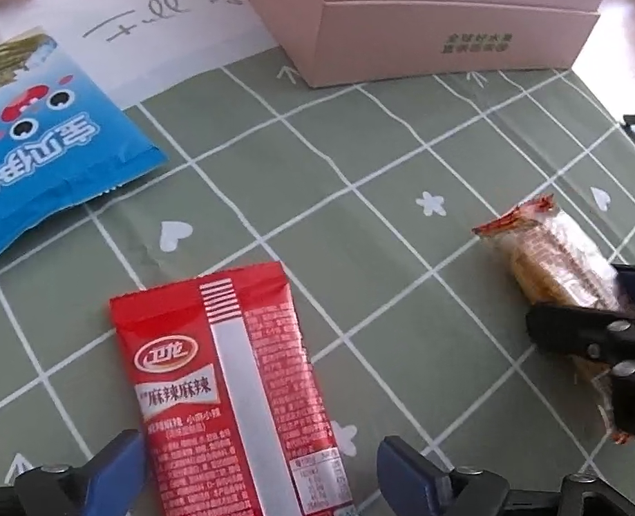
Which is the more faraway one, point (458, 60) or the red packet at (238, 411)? That's point (458, 60).
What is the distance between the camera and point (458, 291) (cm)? Somewhere near 20.3 centimetres.
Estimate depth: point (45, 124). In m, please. 0.199 metres from the camera.
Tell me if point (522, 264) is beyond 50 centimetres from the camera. No
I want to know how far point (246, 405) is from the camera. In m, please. 0.154 metres.
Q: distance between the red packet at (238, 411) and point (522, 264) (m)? I get 0.124 metres.
